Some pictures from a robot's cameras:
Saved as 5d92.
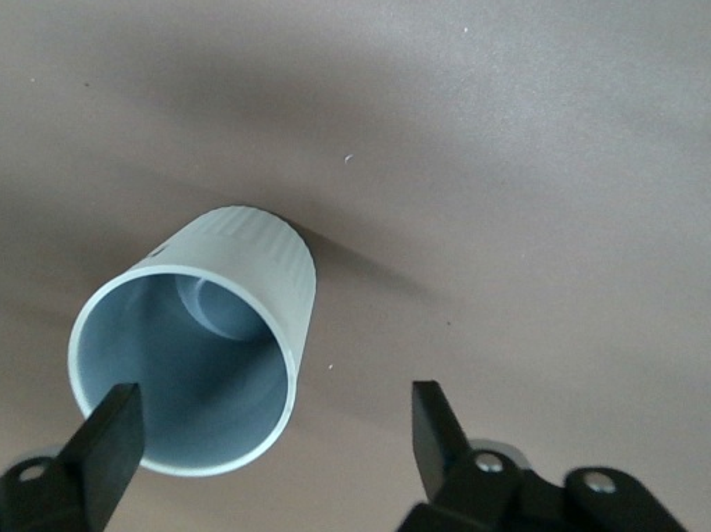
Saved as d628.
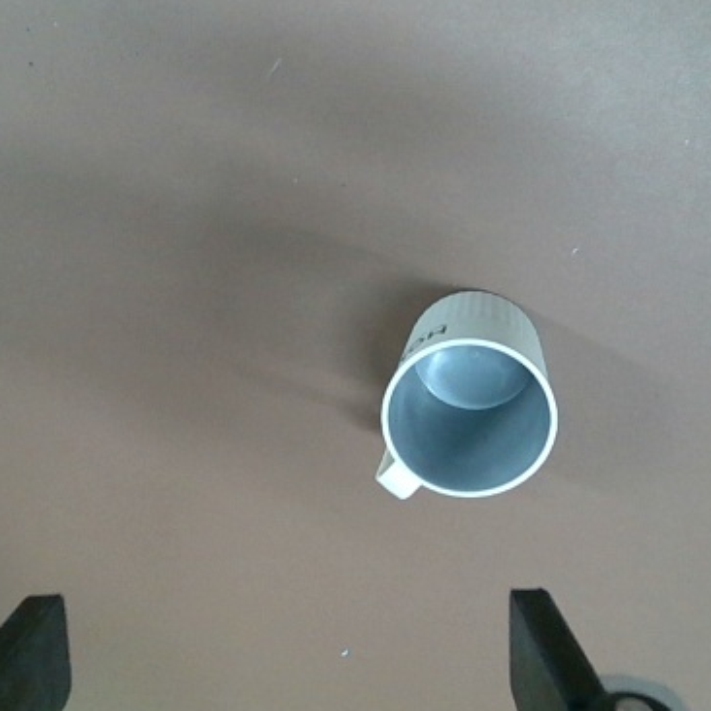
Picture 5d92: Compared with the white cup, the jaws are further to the right in the image.
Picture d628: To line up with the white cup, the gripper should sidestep right.
